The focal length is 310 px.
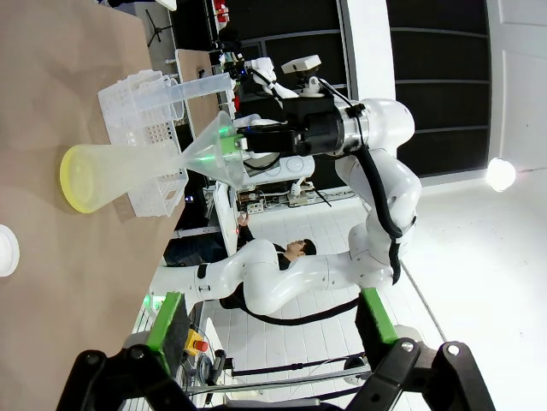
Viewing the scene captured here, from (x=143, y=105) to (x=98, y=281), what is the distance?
12.62 inches

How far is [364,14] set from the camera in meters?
3.746

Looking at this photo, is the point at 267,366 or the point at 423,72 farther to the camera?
the point at 423,72

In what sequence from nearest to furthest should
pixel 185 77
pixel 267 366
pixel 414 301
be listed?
pixel 185 77 → pixel 267 366 → pixel 414 301

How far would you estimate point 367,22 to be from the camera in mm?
3802

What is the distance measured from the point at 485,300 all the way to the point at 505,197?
266.2cm

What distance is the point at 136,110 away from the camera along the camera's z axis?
497 mm

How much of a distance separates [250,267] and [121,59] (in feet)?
2.101

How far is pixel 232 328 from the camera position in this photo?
10.257ft

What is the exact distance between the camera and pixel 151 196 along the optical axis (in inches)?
22.60

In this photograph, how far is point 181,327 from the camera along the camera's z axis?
0.415ft

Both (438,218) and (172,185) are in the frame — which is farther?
(438,218)

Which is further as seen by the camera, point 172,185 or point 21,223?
point 172,185

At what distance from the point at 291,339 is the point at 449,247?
95.39 inches

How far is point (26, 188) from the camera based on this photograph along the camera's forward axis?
0.287 m

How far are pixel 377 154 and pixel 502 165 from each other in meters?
3.132

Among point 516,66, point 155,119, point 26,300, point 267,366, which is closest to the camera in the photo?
point 26,300

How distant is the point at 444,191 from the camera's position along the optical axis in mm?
4909

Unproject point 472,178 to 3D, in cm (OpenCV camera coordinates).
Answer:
(389.6, -63.5, 514.2)

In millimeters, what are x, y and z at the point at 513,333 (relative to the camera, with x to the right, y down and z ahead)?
(2415, 1224, 2245)

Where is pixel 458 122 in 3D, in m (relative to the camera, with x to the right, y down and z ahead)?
(3.373, -1.612, 4.746)

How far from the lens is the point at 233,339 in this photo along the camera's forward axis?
298.8cm

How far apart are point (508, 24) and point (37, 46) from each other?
235.53 inches
